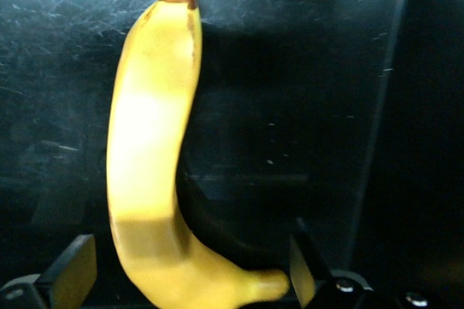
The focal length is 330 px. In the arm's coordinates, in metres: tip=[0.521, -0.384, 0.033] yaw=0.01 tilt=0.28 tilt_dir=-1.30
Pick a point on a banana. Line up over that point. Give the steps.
Banana: at (185, 278)
Going straight down, the gripper lands at: (193, 194)
Error right in the image ≈ -0.006 m
Error up in the image ≈ -0.029 m
Image right, in the arm's axes = (cos(yaw), sin(yaw)) = (cos(0.01), sin(0.01)) = (1.000, 0.010)
Image up, in the arm's axes = (-sin(yaw), cos(yaw)) = (-0.010, 1.000)
Move = error right × image right + error up × image up = -0.006 × (1.000, 0.010) + (-0.029) × (-0.010, 1.000) = (-0.006, -0.029) m
New position = tip + move = (0.521, -0.384) + (-0.006, -0.029) = (0.515, -0.413) m
Length of the move = √((-0.006)² + (-0.029)²) = 0.030 m
Lined up already (within 0.02 m)? 0.030 ≥ 0.02, so no
